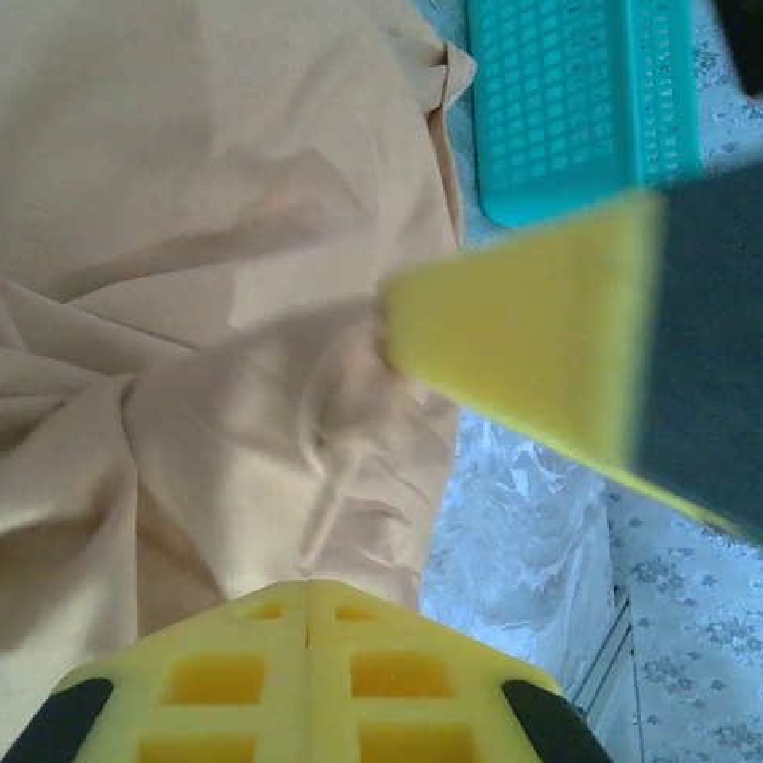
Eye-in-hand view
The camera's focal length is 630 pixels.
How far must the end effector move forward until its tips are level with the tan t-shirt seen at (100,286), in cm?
That'd be 10.4 centimetres.
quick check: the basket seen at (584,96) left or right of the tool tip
The answer is right.
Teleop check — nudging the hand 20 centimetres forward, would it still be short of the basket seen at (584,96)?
yes
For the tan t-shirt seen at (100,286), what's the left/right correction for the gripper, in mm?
59 millimetres to the left.
